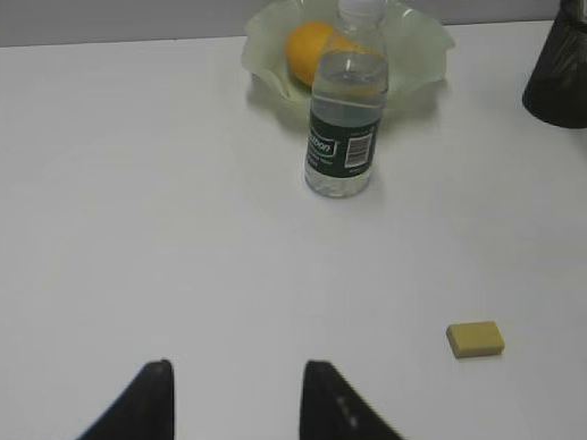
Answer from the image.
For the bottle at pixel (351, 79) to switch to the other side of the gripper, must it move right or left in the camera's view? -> left
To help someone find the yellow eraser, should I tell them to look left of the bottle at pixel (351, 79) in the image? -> no
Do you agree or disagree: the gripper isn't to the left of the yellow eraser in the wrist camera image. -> disagree
